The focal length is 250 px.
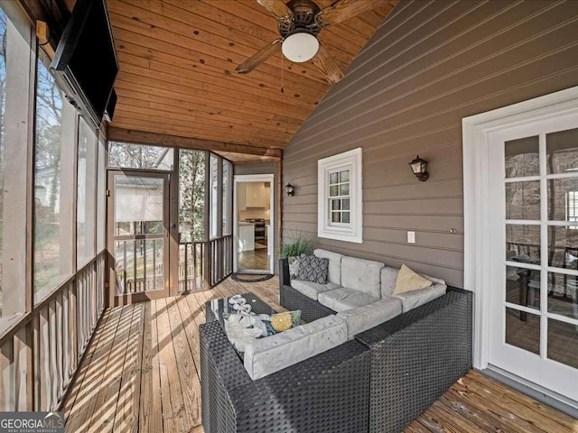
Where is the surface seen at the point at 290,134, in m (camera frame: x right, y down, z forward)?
(0.03, -1.66, 5.08)

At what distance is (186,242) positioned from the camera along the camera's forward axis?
438cm

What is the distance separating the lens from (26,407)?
145 centimetres

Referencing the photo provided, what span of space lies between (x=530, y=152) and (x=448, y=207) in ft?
2.42

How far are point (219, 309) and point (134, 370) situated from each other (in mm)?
907

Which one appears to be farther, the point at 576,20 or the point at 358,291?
the point at 358,291

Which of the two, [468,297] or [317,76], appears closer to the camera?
[468,297]

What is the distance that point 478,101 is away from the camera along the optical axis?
7.45 ft

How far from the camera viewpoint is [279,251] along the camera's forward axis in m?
5.48

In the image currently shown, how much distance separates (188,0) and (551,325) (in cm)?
433

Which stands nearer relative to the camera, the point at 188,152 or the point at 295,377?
the point at 295,377

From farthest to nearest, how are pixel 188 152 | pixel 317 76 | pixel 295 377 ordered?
pixel 188 152, pixel 317 76, pixel 295 377

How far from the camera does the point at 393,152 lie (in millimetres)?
3082

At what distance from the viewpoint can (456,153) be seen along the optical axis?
8.02 ft

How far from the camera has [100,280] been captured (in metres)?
3.60

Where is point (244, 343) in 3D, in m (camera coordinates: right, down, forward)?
(-0.26, 0.73, 1.45)

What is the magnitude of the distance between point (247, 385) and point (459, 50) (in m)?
3.21

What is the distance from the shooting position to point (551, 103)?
1844 mm

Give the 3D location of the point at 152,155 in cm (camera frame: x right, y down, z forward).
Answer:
(-225, -100, 413)

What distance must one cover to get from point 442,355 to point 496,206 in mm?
1395

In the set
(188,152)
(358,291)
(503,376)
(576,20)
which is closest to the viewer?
(576,20)

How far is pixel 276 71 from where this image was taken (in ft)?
11.4

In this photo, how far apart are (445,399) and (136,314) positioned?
376 centimetres
